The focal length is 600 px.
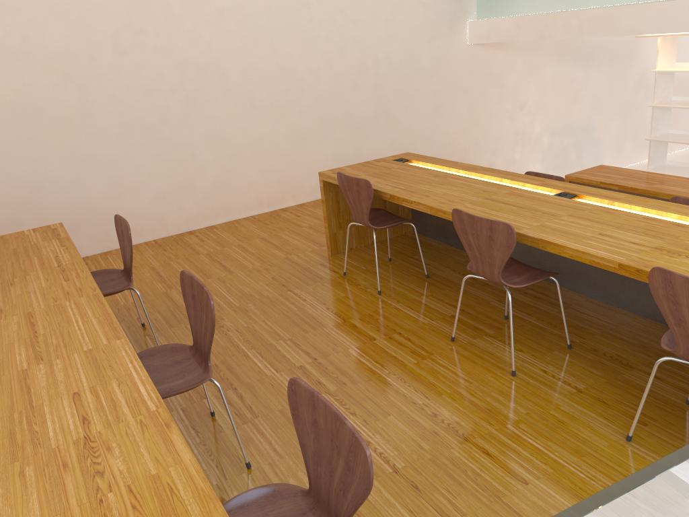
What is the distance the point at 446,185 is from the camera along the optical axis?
3421 mm

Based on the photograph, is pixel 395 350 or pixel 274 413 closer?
pixel 274 413

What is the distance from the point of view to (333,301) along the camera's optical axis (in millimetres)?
3541

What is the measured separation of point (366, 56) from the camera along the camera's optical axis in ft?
18.5

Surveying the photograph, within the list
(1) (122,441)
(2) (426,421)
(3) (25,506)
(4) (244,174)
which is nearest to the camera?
(3) (25,506)

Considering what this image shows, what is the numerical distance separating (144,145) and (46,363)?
10.7 ft

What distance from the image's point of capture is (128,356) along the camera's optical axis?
1.86m

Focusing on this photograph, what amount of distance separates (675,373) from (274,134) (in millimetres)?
3840

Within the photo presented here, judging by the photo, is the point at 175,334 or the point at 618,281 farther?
the point at 175,334

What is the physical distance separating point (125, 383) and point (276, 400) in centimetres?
101

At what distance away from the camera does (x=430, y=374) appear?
2.70 meters

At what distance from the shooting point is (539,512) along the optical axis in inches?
74.6

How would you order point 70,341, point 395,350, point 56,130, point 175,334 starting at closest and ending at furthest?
point 70,341 → point 395,350 → point 175,334 → point 56,130

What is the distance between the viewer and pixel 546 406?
2400 mm

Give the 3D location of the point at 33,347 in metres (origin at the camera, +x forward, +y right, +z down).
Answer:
(1.99, -1.04, 0.29)

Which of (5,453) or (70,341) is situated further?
(70,341)

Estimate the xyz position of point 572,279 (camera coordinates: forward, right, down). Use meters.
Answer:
(3.33, 1.28, 0.12)

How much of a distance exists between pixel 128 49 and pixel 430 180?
2652 millimetres

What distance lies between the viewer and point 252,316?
11.3 ft

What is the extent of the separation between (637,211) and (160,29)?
12.2 feet

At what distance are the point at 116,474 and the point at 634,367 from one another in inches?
85.5

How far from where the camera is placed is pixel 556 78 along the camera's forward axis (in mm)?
6970

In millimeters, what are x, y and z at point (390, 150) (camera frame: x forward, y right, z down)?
(6048, 467, -1095)
